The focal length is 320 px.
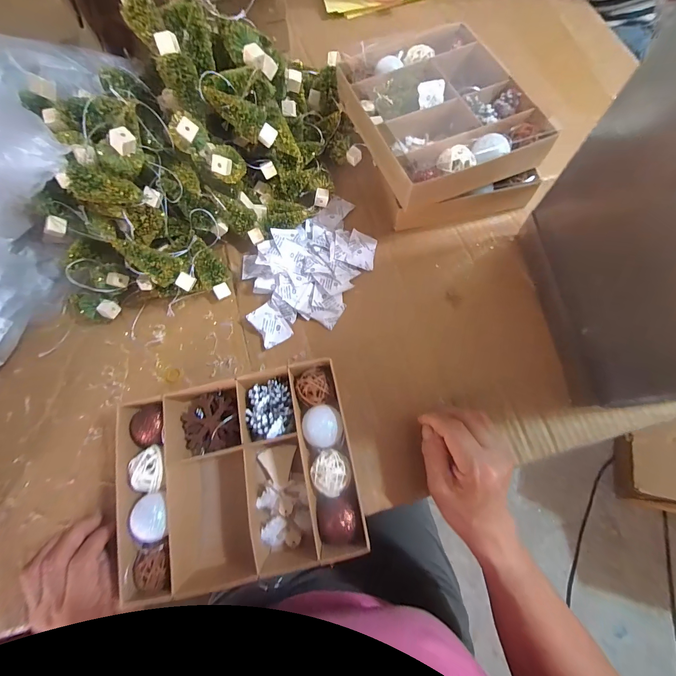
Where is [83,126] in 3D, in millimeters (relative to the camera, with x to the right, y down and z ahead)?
(-238, -198, 295)

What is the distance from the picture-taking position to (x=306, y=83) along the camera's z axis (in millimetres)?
409

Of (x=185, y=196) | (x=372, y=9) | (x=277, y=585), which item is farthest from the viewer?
(x=372, y=9)

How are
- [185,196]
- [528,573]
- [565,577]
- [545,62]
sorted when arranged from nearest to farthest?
1. [528,573]
2. [185,196]
3. [545,62]
4. [565,577]

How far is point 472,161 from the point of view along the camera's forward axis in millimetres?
317

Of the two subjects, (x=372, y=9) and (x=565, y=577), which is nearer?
(x=372, y=9)

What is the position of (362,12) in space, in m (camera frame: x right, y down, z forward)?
(0.041, -0.547, 0.531)

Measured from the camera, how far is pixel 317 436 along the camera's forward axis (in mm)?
288

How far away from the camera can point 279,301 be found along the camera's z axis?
0.357 meters

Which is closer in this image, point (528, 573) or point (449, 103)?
point (528, 573)

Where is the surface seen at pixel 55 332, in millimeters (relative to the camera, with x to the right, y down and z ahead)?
(-347, -7, 388)

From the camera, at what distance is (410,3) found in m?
0.526

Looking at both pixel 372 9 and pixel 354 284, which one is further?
pixel 372 9

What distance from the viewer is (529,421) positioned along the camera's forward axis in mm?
309

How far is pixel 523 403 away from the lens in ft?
1.027

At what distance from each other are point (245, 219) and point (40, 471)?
0.351 metres

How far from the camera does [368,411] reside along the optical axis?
1.057 feet

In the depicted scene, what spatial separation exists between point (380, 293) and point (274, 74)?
0.865ft

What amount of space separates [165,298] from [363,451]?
0.292 meters

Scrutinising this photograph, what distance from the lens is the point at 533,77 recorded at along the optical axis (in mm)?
481

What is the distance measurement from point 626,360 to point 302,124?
0.414 metres

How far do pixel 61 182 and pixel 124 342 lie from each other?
0.168m

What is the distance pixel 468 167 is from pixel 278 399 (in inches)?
11.68
